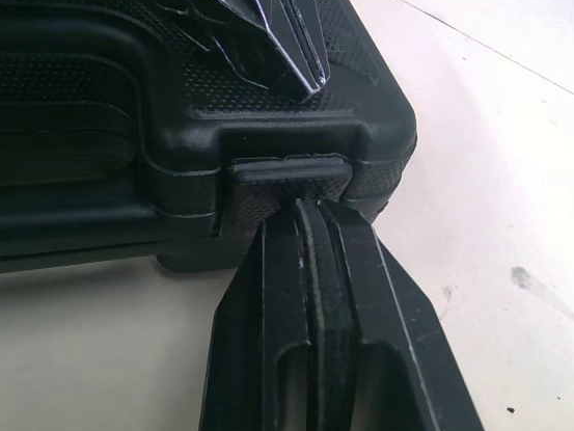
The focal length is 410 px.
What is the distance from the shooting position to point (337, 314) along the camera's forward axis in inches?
2.38

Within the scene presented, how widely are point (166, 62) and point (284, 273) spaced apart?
0.056m

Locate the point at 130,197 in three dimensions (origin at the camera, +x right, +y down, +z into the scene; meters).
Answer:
(-0.036, -0.004, 0.093)

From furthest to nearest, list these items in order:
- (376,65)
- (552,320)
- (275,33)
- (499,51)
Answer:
(499,51) > (552,320) > (376,65) > (275,33)

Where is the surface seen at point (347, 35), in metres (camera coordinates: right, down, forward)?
(0.017, -0.052, 0.115)

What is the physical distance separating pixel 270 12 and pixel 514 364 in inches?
5.15

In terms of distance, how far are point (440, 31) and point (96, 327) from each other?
0.250 metres

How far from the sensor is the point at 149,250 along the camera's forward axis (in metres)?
0.103

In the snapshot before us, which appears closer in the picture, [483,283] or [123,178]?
[123,178]

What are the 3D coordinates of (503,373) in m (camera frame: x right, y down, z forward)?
(0.070, 0.051, 0.132)

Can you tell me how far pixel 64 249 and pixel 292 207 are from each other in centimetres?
5.5

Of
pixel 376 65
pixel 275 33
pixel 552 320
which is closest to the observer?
pixel 275 33

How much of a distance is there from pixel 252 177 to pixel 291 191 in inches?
0.44

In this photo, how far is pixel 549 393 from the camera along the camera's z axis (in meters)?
0.131

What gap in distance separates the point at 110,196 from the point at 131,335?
4.4cm

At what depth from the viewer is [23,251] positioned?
9.2 centimetres

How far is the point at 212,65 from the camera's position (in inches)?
3.54

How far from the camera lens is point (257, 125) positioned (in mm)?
87

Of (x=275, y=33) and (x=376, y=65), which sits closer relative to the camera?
(x=275, y=33)

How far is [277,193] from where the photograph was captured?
9.6 cm

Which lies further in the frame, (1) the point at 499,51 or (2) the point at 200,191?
(1) the point at 499,51

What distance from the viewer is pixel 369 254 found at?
0.069 meters

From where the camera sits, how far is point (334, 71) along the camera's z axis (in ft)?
0.340
